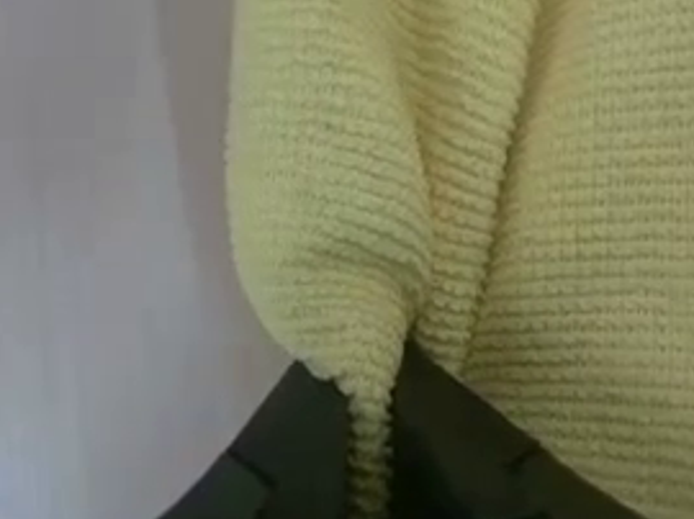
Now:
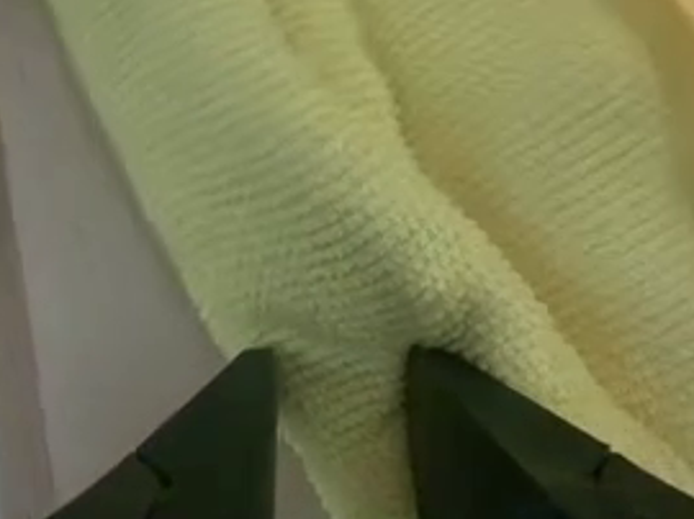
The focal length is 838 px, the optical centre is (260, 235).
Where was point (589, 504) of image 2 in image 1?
on the gripper
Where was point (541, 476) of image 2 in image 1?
on the gripper
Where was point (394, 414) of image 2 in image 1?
moved
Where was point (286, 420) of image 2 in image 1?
moved
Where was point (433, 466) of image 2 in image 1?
on the gripper
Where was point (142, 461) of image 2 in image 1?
on the gripper
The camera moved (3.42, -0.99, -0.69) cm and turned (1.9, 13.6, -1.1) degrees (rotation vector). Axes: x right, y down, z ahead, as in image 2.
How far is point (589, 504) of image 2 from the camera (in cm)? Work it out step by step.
In image 1: it moves with the camera, so can't triangulate
Depth by eye ≈ 6.5 cm
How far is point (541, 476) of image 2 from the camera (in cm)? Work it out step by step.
In image 1: it moves with the camera, so can't triangulate
Depth by eye ≈ 7.0 cm
